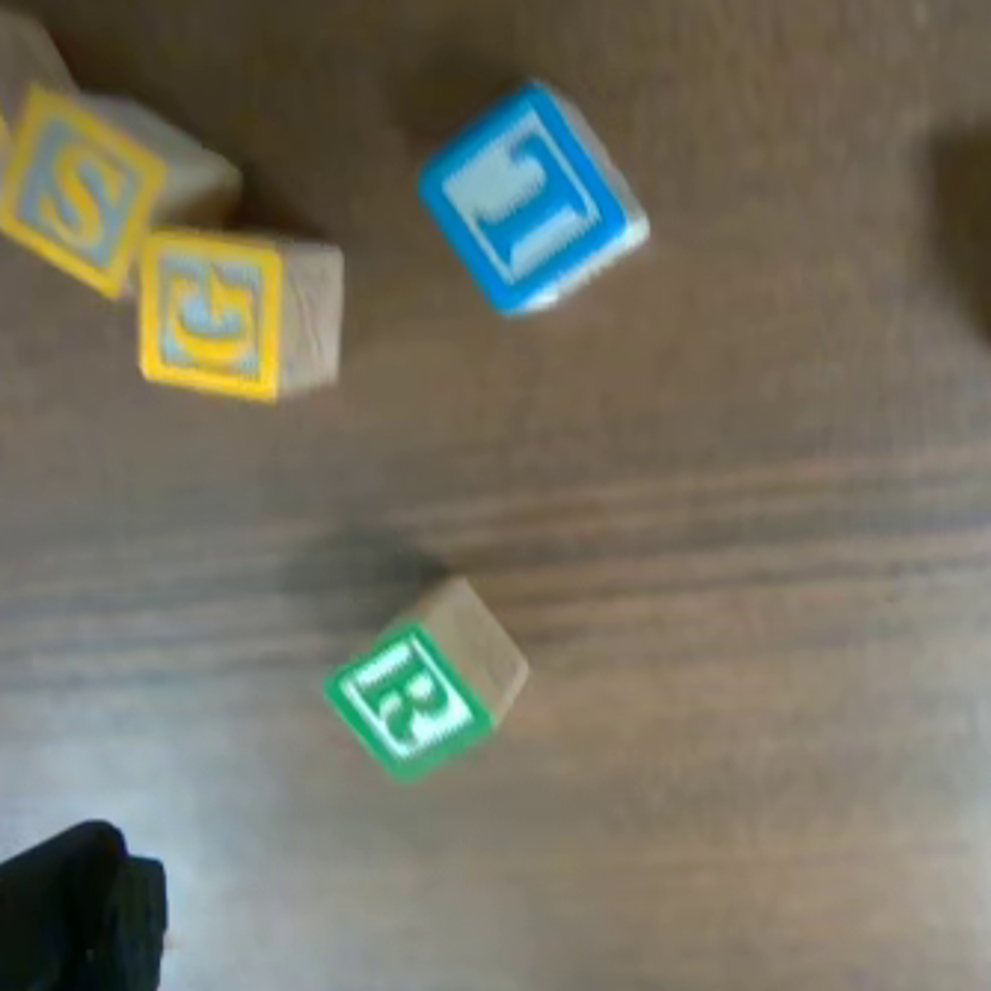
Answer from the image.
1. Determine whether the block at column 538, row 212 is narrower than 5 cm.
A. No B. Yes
B
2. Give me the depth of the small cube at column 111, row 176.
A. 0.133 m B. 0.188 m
B
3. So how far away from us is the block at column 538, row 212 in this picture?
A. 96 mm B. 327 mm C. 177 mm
C
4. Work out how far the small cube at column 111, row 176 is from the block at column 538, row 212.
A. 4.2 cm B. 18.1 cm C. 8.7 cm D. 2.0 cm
C
